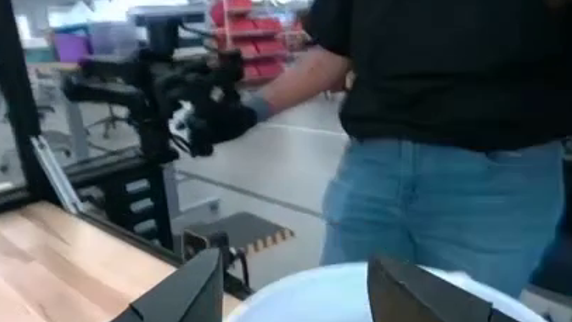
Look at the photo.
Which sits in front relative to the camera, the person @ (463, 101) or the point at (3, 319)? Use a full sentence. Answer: Of the person @ (463, 101) and the point at (3, 319), the lower depth value goes to the point at (3, 319).
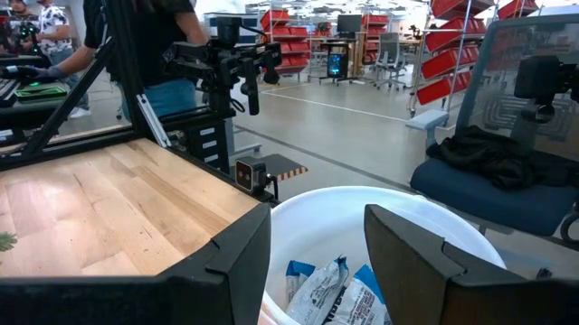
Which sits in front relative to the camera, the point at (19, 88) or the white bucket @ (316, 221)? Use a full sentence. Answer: Of the point at (19, 88) and the white bucket @ (316, 221), the lower depth value goes to the white bucket @ (316, 221).
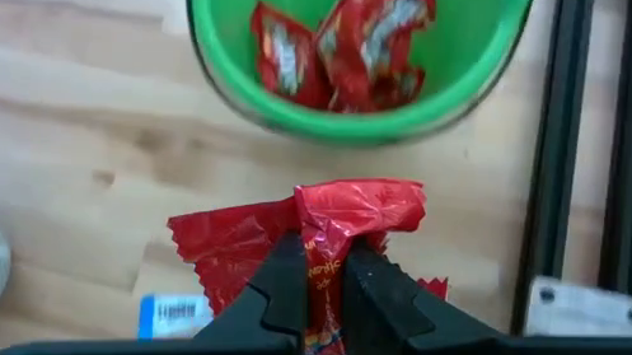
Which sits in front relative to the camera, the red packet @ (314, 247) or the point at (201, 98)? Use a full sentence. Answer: Of the red packet @ (314, 247) and the point at (201, 98), the lower depth value goes to the red packet @ (314, 247).
